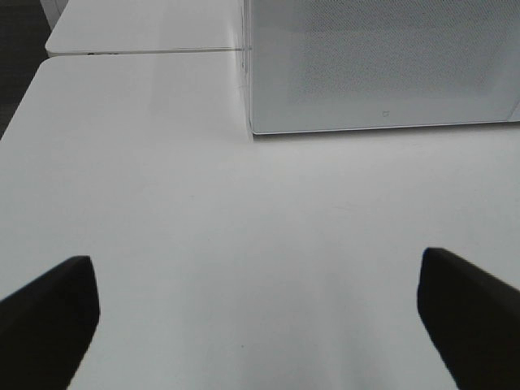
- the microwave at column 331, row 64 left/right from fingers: right 8.6 cm
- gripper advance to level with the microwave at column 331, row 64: 36.2 cm
